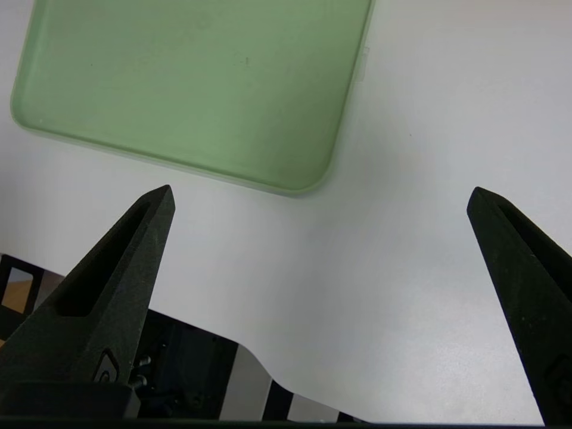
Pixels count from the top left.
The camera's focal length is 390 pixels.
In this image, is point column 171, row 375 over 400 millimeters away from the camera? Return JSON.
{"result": true}
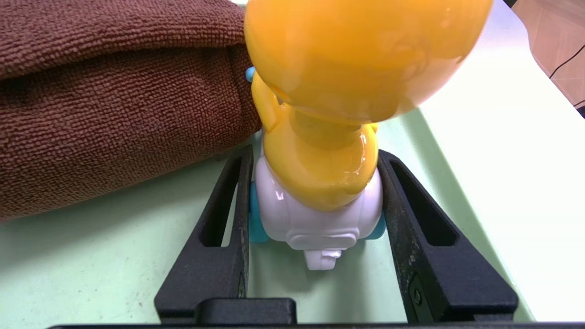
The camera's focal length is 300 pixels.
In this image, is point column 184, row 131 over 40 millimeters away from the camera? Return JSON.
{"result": true}
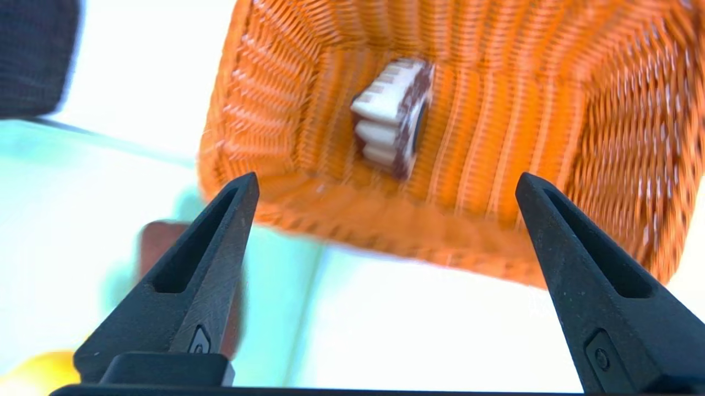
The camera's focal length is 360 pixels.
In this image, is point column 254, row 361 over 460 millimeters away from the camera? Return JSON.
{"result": false}
